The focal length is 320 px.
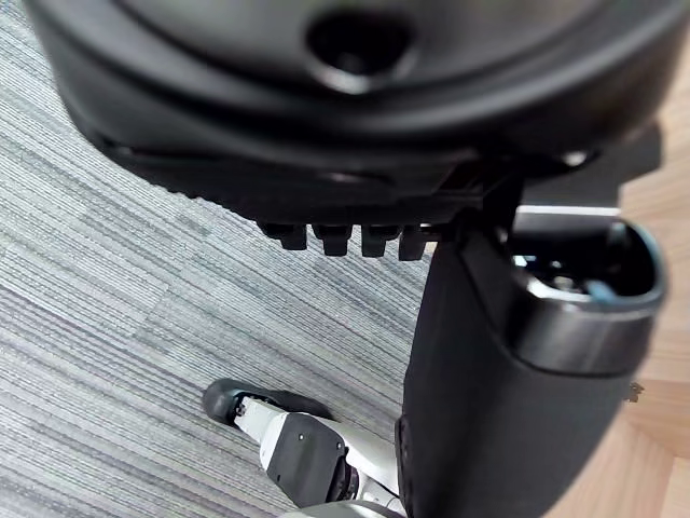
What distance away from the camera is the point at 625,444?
0.613 meters

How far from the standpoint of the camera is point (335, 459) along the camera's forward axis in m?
0.237

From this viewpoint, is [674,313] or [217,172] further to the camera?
[674,313]

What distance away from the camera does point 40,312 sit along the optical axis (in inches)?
16.59

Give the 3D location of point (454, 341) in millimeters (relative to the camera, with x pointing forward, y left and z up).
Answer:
(64, -19, -13)

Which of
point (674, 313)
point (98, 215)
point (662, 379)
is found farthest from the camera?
point (98, 215)

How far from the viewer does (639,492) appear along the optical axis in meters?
0.619

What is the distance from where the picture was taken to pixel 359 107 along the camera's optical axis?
0.142 ft

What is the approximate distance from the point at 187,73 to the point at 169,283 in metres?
0.499

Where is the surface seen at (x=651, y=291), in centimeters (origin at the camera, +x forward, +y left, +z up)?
(4.4, -4.1, -0.2)

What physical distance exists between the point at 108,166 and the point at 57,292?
7.37 inches

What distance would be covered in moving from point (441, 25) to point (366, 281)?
0.526 m

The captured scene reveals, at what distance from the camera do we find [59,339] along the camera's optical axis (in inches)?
16.76

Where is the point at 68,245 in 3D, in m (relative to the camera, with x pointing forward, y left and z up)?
(0.435, 0.394, 0.041)

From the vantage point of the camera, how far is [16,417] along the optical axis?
15.89 inches

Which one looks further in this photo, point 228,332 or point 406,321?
point 406,321

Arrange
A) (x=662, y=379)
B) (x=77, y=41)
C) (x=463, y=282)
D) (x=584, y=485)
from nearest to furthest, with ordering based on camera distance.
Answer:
(x=77, y=41) < (x=463, y=282) < (x=662, y=379) < (x=584, y=485)

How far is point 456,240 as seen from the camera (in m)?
0.068

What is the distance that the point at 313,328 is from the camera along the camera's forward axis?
528mm

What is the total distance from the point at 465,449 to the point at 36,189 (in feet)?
1.979

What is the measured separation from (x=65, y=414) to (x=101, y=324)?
12.5 centimetres

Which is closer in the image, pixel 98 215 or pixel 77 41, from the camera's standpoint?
pixel 77 41

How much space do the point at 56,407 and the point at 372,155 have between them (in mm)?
579
